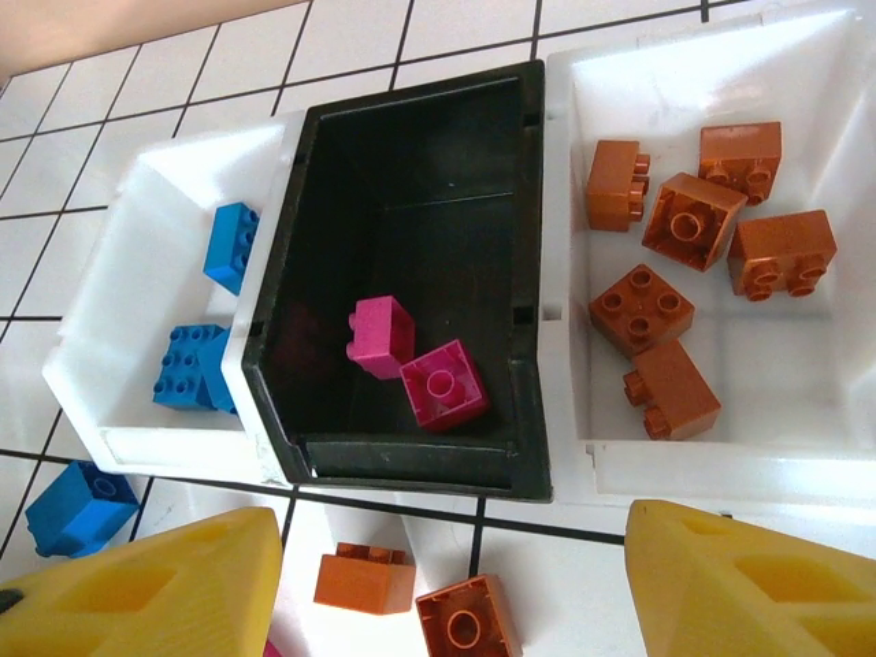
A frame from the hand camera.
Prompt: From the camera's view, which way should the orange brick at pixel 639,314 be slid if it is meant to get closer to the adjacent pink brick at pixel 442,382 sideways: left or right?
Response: left

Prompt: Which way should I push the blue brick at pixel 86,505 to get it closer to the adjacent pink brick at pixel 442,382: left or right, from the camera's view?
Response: right

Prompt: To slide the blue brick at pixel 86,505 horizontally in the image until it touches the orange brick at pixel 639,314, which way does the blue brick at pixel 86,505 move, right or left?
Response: right

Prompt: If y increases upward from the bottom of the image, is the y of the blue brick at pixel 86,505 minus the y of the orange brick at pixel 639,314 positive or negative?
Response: negative

